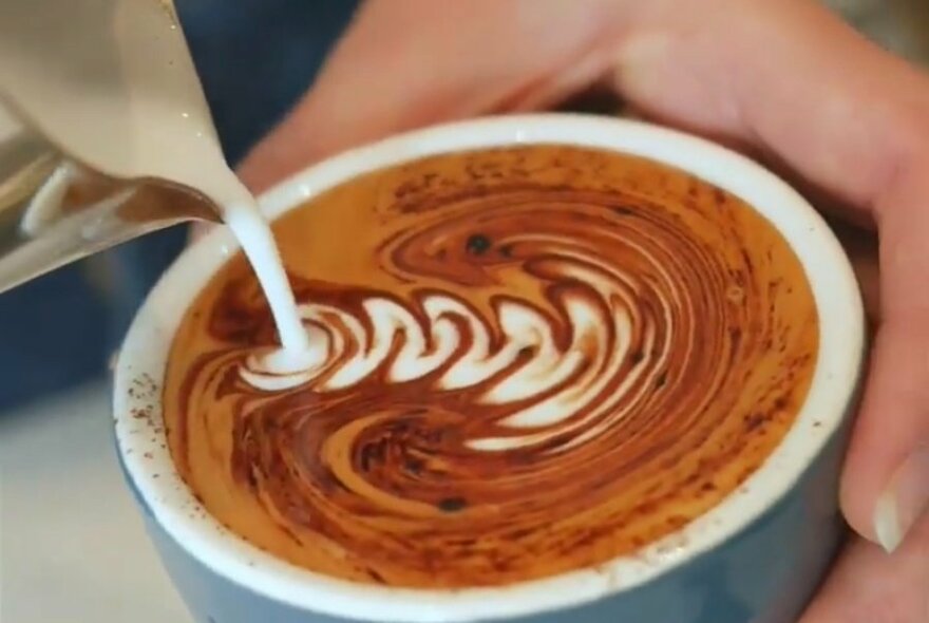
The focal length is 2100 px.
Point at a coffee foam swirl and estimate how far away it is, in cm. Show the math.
Location: (501, 376)
Endpoints: (179, 460), (808, 302)
Size in the image = sqrt((808 - 179)^2 + (460 - 302)^2) = 649 px
True size ≈ 8.1 cm
Distance from the camera = focal length * true size / size in the image = 2100 * 8.1 / 649 = 26.2 cm
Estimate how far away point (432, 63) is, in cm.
33.0
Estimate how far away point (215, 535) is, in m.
0.243
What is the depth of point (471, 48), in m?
0.330
